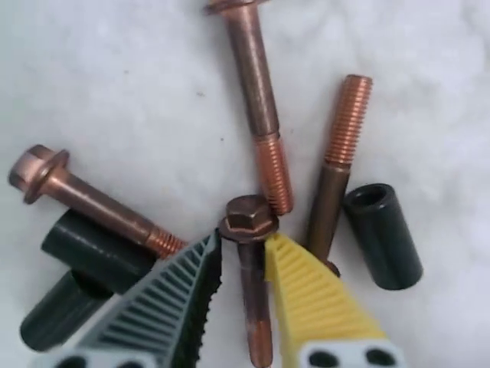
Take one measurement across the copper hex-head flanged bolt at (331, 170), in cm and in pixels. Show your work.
Physical span ≈ 1.0 cm
Edges: (322, 168), (349, 174)
Span in pixels = √((349 − 322)² + (174 − 168)²) = 28 px
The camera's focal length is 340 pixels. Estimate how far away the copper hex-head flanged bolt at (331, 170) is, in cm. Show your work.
Depth = focal length × physical span / span in pixels = 340 × 1.0 / 28 = 12.1 cm
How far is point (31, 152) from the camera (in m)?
0.12
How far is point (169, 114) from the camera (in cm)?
13.0
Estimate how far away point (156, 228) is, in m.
0.14
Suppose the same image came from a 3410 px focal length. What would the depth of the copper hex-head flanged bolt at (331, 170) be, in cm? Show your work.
Depth = focal length × physical span / span in pixels = 3410 × 1.0 / 28 = 121.8 cm
